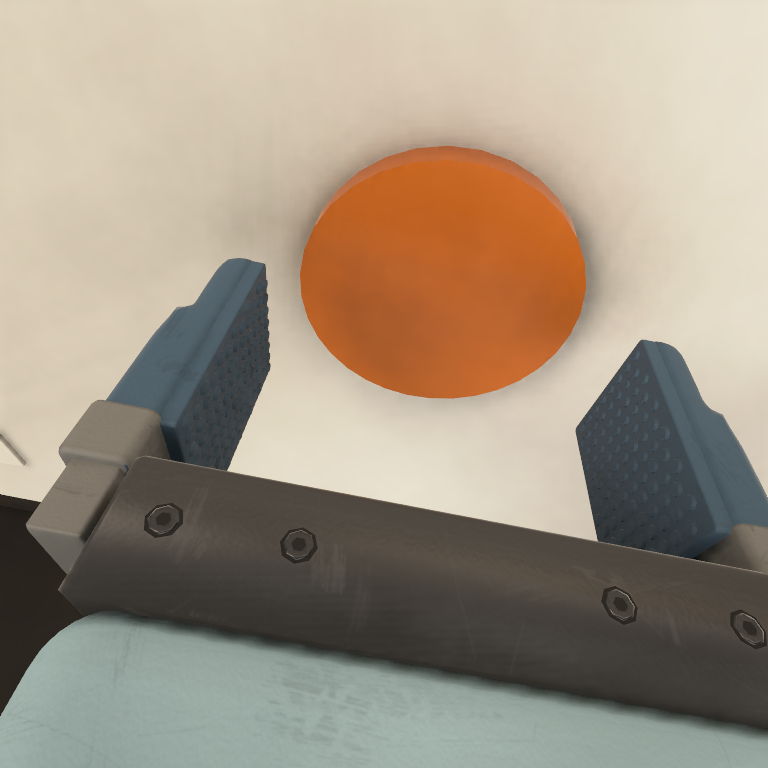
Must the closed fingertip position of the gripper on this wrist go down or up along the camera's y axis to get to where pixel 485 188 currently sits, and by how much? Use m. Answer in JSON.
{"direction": "up", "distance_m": 0.043}

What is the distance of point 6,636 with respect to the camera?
1847mm

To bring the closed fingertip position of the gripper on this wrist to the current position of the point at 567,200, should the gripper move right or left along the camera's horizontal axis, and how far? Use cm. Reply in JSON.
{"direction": "right", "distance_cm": 3.7}

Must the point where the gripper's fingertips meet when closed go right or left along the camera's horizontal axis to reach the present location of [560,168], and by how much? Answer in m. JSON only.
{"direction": "right", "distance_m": 0.033}

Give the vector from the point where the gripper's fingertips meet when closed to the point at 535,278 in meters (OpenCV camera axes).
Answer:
(0.030, -0.024, 0.011)

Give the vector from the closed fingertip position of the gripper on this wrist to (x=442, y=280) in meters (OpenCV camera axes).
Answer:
(0.003, -0.024, 0.015)

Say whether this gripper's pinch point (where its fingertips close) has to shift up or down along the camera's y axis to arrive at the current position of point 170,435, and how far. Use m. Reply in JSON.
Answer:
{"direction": "down", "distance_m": 0.017}

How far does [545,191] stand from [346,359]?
0.284 ft

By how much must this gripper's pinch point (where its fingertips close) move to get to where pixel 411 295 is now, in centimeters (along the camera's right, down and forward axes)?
(-0.6, -2.0, 2.1)

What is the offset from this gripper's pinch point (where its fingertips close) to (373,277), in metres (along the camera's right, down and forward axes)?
(-0.018, -0.025, 0.018)

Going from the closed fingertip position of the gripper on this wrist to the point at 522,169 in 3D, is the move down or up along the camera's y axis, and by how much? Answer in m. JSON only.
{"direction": "up", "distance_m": 0.050}

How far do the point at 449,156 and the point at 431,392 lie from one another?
0.087 meters

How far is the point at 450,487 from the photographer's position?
24.6 centimetres

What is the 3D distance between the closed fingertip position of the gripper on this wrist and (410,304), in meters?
0.030

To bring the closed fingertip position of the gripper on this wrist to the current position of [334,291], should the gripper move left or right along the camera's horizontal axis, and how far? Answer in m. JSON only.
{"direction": "left", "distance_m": 0.031}

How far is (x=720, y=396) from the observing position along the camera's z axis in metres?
0.178

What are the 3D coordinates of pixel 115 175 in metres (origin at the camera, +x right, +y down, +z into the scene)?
(-0.083, -0.064, 0.145)

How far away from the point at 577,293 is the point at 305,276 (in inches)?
3.33

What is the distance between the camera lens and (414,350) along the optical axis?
0.168 meters

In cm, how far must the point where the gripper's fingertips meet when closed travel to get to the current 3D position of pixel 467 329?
3.2
